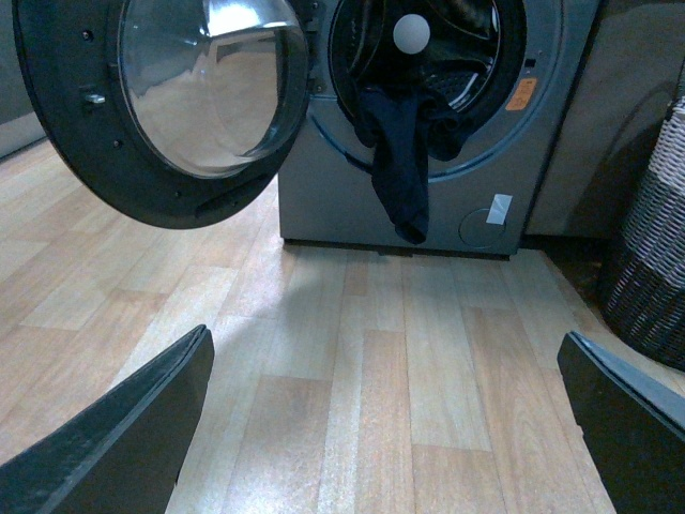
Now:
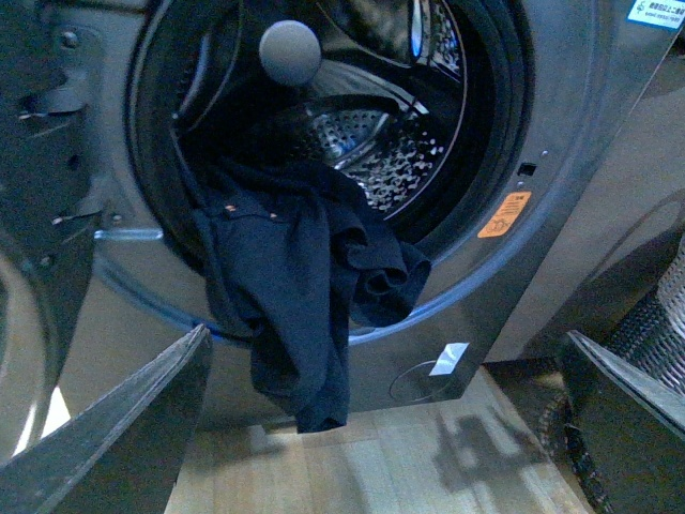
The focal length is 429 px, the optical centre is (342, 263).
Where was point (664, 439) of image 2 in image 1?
on the gripper
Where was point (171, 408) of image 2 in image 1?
on the gripper
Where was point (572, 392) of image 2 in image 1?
on the gripper
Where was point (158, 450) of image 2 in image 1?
on the gripper
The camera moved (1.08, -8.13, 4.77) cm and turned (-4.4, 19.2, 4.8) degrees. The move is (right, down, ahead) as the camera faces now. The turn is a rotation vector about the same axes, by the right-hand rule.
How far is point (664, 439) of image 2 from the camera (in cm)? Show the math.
In image 1: it moves with the camera, so can't triangulate
Depth ~ 7.1 cm
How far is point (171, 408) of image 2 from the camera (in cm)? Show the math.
In image 1: it moves with the camera, so can't triangulate
Depth ~ 8.1 cm
